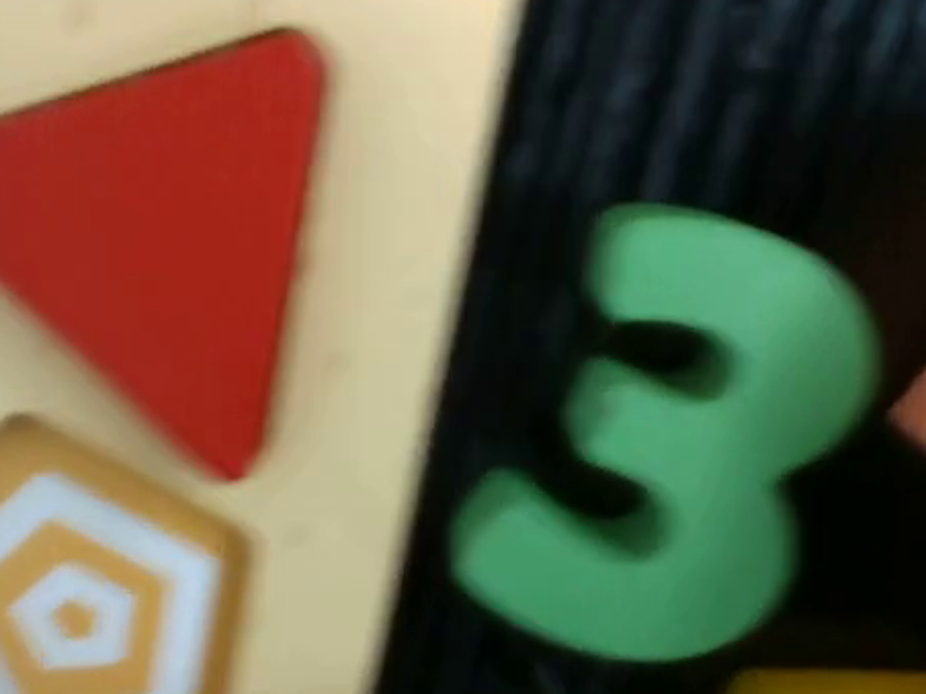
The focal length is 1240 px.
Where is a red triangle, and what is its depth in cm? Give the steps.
Location: (144, 222)
Edge pixels: (56, 332), (311, 44)
Span in the image = √((311 - 56)² + (332 - 44)²) = 385 px
Real span ≈ 2.9 cm
Depth = focal length · real span / span in the image = 1240 · 2.9 / 385 = 9.3 cm
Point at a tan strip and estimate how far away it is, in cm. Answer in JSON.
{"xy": [392, 244], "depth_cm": 9.8}
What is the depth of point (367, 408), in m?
0.101
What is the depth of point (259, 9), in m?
0.094
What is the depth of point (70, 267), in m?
0.094
